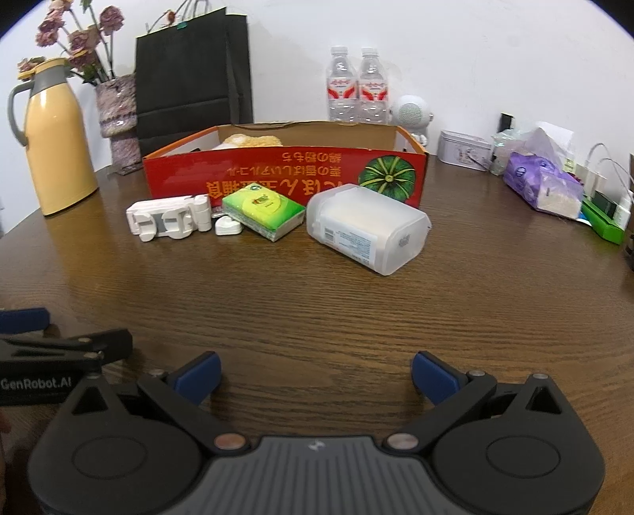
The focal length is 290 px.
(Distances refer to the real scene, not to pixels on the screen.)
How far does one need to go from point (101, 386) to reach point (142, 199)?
0.402 meters

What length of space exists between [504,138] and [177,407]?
21.96 inches

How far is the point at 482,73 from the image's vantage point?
438 mm

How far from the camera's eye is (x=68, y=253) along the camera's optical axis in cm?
26.1

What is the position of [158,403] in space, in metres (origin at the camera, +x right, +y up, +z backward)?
(-0.043, -0.032, -0.066)

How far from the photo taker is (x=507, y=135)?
1.296 feet

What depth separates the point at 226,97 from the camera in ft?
1.501

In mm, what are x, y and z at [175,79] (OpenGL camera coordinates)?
(-293, 420, -440)

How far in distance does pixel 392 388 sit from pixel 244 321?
0.098 m

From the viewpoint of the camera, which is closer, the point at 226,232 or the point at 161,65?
the point at 226,232

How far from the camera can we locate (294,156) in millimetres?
277

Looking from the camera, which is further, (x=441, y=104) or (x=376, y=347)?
(x=441, y=104)

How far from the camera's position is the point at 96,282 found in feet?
0.707

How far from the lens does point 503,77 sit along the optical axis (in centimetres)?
42.8

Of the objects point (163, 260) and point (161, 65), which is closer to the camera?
point (163, 260)

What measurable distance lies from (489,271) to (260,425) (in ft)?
0.714

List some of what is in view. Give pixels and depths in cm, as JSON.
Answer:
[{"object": "tissue pack", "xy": [264, 212], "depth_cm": 25.5}, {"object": "small plug", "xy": [229, 227], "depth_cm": 26.8}, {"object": "plastic holder", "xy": [169, 218], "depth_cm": 25.5}, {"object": "cardboard box", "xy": [285, 174], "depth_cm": 29.0}, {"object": "cotton swab tub", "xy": [367, 231], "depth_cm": 20.6}, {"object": "dark wooden table", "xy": [317, 301], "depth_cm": 19.8}]

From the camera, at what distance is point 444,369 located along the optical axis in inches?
4.07
